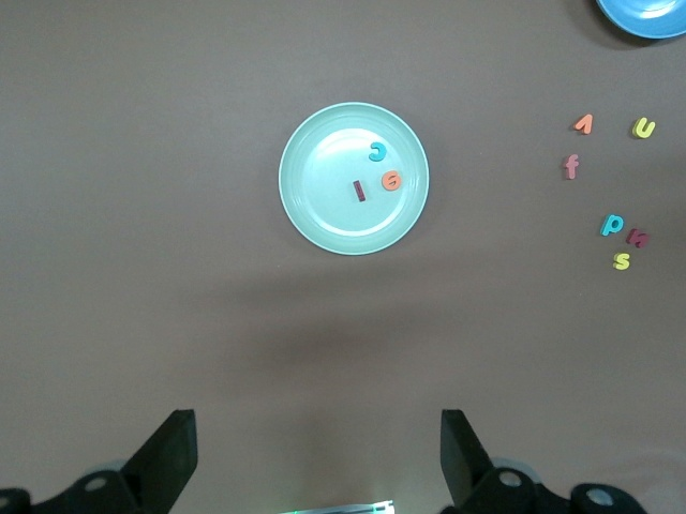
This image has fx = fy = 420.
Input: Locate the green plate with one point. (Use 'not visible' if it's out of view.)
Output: (322, 209)
